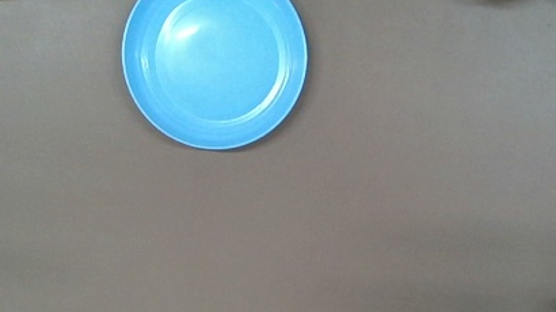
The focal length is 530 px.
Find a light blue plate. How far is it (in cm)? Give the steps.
Position in the image: (214, 52)
Edges: (121, 54), (308, 54)
Size in the image = 308 - 121 = 187 px
True size: about 20.3 cm
Depth = focal length * true size / size in the image = 530 * 20.3 / 187 = 57.5 cm
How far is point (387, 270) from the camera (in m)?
0.626
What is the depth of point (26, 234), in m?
0.623
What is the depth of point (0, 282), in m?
0.633
